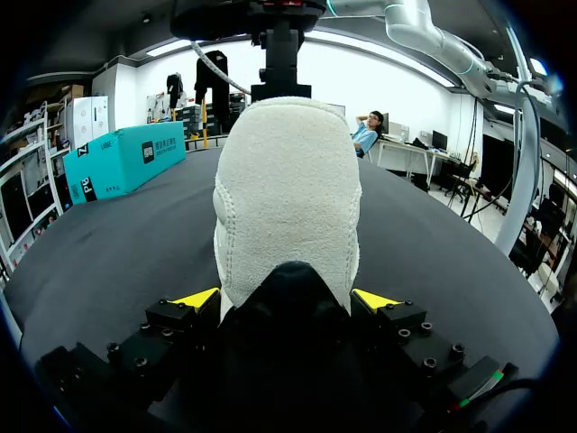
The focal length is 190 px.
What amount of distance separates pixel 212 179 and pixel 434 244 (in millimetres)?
411

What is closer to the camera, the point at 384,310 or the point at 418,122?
the point at 384,310

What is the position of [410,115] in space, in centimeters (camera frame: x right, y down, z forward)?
(255.0, -216.7, 286.8)

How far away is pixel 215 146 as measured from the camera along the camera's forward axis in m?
3.003

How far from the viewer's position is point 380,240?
193mm

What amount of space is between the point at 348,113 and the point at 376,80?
970 millimetres

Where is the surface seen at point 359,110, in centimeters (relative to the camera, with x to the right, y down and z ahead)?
(128.7, -196.8, 280.5)

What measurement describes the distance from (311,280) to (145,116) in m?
3.976

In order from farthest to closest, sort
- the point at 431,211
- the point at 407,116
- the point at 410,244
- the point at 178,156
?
the point at 407,116 > the point at 178,156 > the point at 431,211 > the point at 410,244

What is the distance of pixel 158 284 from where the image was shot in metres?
0.129

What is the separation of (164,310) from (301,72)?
3.424 metres

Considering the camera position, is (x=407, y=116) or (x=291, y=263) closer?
(x=291, y=263)

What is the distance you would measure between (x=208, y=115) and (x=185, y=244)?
9.160ft

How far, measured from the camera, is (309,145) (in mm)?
79

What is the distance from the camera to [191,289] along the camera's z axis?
130mm

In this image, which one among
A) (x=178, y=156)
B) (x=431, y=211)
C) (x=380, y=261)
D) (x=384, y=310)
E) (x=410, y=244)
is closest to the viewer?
(x=384, y=310)

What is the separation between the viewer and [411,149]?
8.764ft

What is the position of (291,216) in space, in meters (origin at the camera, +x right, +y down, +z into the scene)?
(0.002, -0.002, 0.080)

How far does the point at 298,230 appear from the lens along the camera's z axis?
0.081m

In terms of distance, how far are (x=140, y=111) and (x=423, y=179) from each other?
18.268ft

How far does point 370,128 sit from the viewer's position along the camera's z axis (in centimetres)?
202.0

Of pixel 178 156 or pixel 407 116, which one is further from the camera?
pixel 407 116

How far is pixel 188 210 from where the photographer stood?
0.250 m
